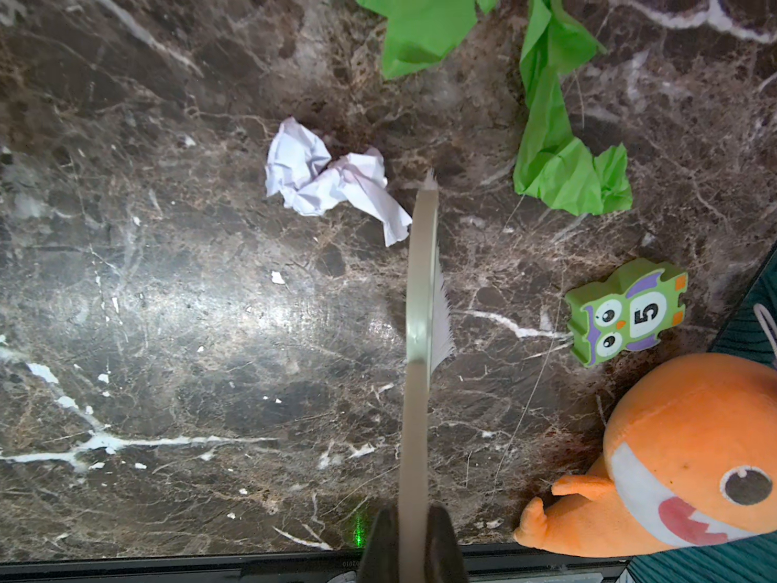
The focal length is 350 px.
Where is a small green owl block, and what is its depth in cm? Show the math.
Pixel: (626, 309)
Opposite edges: (616, 270), (641, 349)
Size in the image = sqrt((641 - 616)^2 + (349 - 270)^2) = 83 px
Physical size: about 5.4 cm
Distance = focal length * physical size / size in the image = 350 * 5.4 / 83 = 22.8 cm
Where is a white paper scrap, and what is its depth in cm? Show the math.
Pixel: (312, 186)
Opposite edges: (268, 155), (397, 203)
Size in the image = sqrt((397 - 268)^2 + (203 - 155)^2) = 138 px
Physical size: about 5.9 cm
Distance = focal length * physical size / size in the image = 350 * 5.9 / 138 = 15.0 cm
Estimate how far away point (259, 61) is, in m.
0.15
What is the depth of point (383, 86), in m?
0.16
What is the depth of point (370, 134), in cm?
16.8
